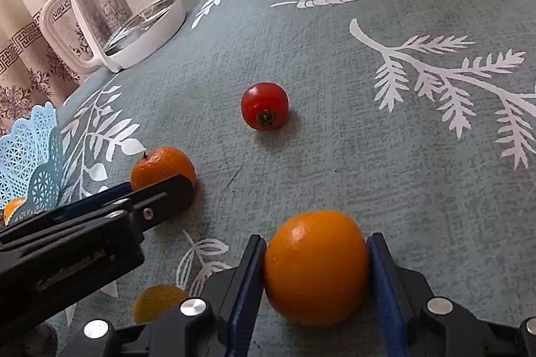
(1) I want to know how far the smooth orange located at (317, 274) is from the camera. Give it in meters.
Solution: I'd estimate 0.098 m.
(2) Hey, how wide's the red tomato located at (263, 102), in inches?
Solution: Somewhere near 1.1 in.
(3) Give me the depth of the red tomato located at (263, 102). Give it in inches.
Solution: 7.4 in or so.
